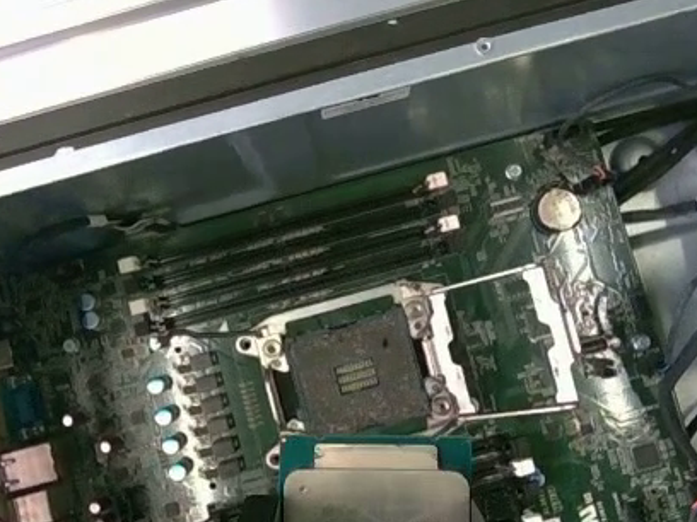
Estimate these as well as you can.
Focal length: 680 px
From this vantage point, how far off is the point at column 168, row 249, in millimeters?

324

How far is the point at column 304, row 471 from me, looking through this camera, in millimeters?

156

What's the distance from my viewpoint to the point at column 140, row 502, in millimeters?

316

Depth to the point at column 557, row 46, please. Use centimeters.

18.6

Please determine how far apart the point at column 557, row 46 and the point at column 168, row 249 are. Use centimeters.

20.6

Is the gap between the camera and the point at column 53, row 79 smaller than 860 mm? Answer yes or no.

Yes.

